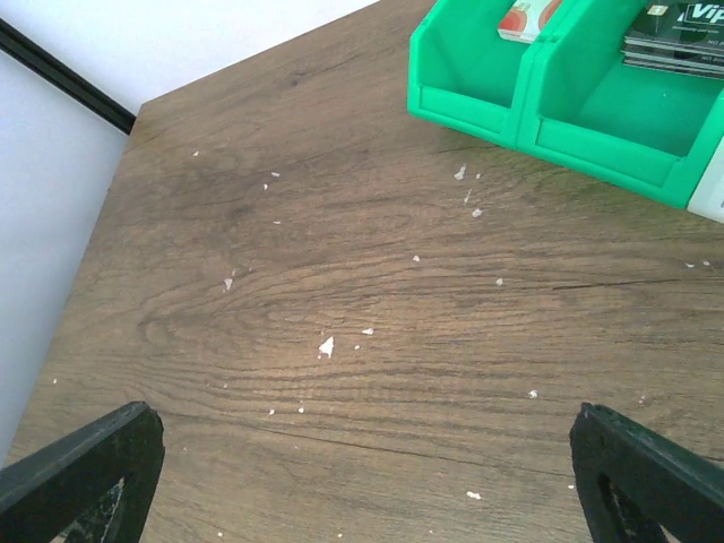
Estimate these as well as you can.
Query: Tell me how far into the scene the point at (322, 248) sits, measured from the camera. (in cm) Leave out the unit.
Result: 44.2
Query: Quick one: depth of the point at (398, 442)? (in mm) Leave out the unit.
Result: 330
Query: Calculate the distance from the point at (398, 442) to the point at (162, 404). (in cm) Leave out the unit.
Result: 28.3
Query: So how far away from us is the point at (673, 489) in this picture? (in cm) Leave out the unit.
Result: 6.5
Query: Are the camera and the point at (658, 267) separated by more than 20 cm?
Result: Yep
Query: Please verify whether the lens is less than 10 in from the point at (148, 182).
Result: Nope
